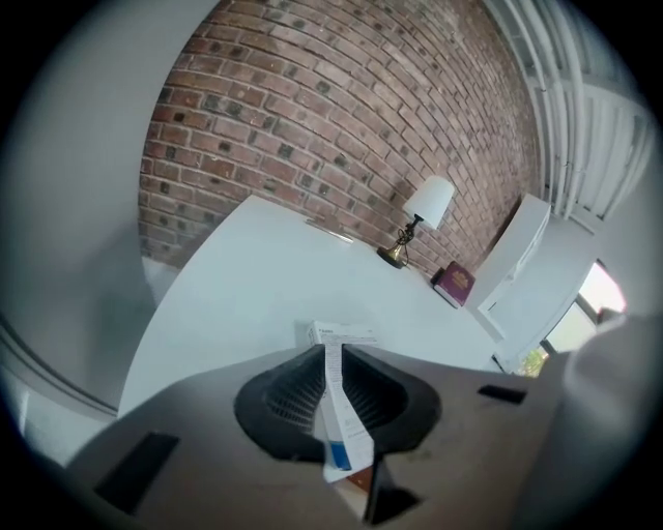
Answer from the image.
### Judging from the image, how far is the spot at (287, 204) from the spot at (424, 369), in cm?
It's about 56.2 cm.

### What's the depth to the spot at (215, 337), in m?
It's 0.113 m away.

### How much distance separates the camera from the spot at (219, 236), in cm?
I'd estimate 21.8 cm.

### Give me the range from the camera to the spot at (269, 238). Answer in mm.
The spot at (269, 238) sits about 298 mm away.

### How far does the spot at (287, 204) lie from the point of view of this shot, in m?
The depth is 0.513 m.

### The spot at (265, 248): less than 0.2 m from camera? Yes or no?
no

